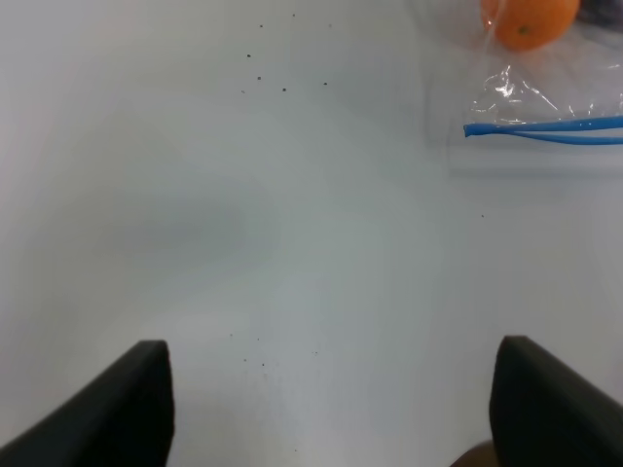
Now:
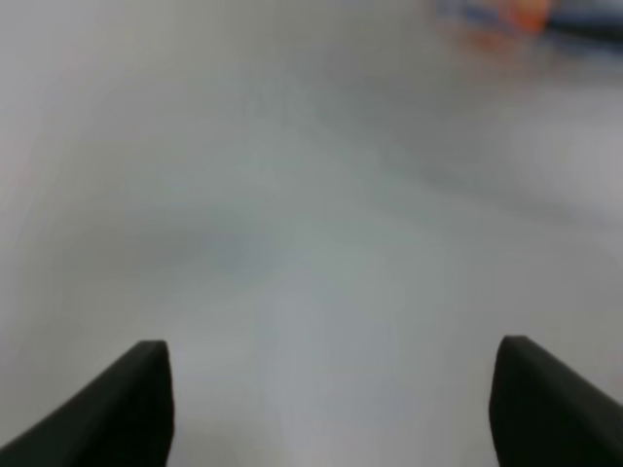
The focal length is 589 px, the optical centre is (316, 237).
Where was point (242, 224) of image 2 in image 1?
[242, 184]
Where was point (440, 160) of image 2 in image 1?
[446, 113]
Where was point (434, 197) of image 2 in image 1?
[440, 152]
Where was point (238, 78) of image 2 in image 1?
[234, 33]
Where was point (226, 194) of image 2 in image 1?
[224, 153]
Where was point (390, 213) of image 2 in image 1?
[395, 169]
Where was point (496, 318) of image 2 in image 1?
[506, 274]
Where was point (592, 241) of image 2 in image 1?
[605, 193]
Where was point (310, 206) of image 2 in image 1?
[311, 164]
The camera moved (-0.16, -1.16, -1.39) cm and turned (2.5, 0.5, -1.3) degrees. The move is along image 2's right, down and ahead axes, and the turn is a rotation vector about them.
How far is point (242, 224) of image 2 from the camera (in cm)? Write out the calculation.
In image 1: (242, 184)
Lens distortion: small
With the camera's turn undone = (242, 184) rotated by (-2.5, -0.5, 1.3) degrees = (238, 208)
Disparity in y = 208 - 224 = -16 px
Pixels from centre = 208 - 237 = -29 px
Depth = (focal length * move down - pixels from centre * move ahead) / disparity = (589 * (-1.16) - (-29) * (-1.39)) / (-16) = (-683.24 - 40.31) / (-16) = -723.55 / (-16) = 45.2 cm
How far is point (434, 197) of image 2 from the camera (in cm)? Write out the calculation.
In image 1: (440, 152)
Lens distortion: small
With the camera's turn undone = (440, 152) rotated by (-2.5, -0.5, 1.3) degrees = (436, 181)
Disparity in y = 181 - 197 = -16 px
Pixels from centre = 181 - 237 = -56 px
Depth = (focal length * move down - pixels from centre * move ahead) / disparity = (589 * (-1.16) - (-56) * (-1.39)) / (-16) = (-683.24 - 77.84) / (-16) = -761.08 / (-16) = 47.6 cm
